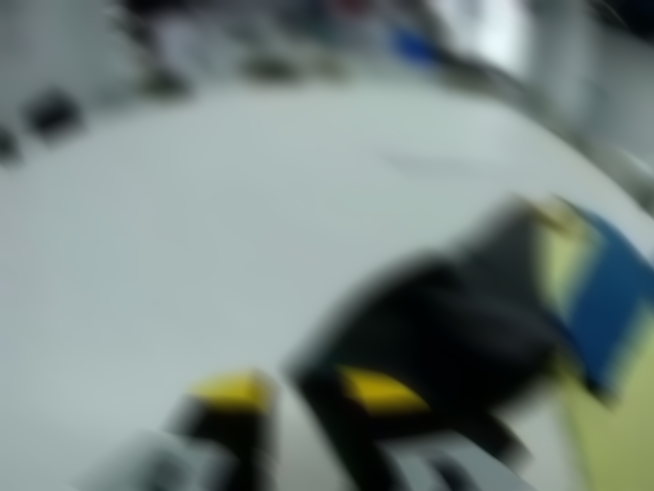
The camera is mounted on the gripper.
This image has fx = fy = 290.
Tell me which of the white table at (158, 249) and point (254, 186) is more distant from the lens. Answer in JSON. {"result": "point (254, 186)"}
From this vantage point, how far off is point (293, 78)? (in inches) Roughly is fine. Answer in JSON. {"result_in": 159}
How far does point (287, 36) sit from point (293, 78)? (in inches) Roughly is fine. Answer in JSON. {"result_in": 63}
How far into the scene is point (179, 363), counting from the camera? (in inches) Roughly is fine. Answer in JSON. {"result_in": 6}
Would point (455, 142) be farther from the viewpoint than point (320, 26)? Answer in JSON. {"result": false}
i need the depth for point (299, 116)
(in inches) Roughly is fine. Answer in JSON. {"result_in": 20}
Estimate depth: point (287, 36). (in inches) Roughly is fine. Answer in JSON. {"result_in": 181}
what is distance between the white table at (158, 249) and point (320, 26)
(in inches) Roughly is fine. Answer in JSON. {"result_in": 237}
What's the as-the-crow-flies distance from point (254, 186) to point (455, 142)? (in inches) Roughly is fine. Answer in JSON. {"result_in": 14}
